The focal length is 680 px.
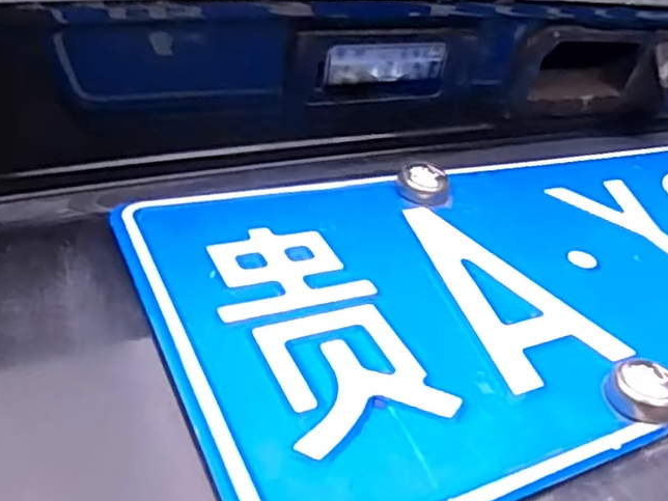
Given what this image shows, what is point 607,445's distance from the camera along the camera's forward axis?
5.80 inches

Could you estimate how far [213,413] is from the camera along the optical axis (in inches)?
5.77

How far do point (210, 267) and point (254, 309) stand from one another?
2.1 cm

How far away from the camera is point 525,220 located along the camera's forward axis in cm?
23.8

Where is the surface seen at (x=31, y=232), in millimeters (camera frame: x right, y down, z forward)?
(-85, -4, 210)

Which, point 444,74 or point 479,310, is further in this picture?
point 444,74

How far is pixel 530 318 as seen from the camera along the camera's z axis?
0.609ft

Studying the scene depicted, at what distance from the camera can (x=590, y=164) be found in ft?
0.92

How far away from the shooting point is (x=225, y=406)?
148 millimetres

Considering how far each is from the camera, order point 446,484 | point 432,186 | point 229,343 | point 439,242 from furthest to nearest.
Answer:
point 432,186
point 439,242
point 229,343
point 446,484

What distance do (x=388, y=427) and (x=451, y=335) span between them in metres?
0.04

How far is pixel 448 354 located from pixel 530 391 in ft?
0.07

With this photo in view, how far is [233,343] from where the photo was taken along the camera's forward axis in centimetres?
16.6

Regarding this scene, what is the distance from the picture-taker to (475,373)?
0.539ft

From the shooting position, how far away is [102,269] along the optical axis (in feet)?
0.64

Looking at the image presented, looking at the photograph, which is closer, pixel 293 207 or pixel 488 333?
pixel 488 333

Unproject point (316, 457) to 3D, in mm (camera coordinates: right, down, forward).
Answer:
(-3, 43, 139)

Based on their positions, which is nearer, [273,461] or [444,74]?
[273,461]

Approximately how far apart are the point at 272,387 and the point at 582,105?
0.22 metres

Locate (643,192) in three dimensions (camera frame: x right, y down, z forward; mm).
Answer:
(127, -24, 265)

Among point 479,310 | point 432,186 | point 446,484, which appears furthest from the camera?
point 432,186

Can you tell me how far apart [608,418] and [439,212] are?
0.10m

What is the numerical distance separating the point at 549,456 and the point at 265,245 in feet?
0.33
